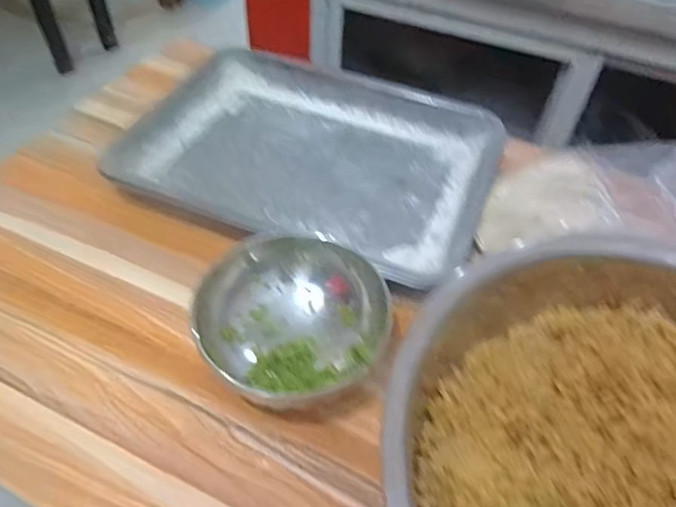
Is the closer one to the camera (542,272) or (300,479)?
(300,479)

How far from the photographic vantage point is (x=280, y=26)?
97.5 centimetres

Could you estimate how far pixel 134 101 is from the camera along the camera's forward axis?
0.695 meters

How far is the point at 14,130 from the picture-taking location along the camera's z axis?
199.8 centimetres

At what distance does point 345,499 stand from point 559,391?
173 millimetres

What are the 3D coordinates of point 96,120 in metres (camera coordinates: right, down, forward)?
(-0.308, -0.170, 0.674)

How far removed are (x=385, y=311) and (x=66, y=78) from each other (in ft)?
7.059

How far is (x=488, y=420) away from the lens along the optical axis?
370 millimetres

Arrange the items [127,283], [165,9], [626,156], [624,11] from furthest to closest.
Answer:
[165,9] > [624,11] > [626,156] > [127,283]

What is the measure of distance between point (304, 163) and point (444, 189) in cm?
16.7

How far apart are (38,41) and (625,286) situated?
227.5 centimetres

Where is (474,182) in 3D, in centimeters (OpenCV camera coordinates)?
(15.7, -8.2, 61.0)

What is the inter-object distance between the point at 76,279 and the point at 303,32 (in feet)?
2.160

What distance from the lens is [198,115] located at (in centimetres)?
67.1

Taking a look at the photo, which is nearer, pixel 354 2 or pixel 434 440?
pixel 434 440

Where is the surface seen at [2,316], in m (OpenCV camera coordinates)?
(-0.302, 0.057, 0.475)

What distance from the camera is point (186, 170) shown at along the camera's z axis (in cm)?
60.3

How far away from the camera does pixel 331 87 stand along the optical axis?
71.4 centimetres

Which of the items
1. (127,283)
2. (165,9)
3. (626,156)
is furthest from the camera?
(165,9)

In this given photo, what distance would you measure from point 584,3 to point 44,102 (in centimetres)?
199.2

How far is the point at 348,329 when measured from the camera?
0.439 m

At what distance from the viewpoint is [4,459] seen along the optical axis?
39.2 centimetres

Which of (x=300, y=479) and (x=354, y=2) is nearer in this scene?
(x=300, y=479)
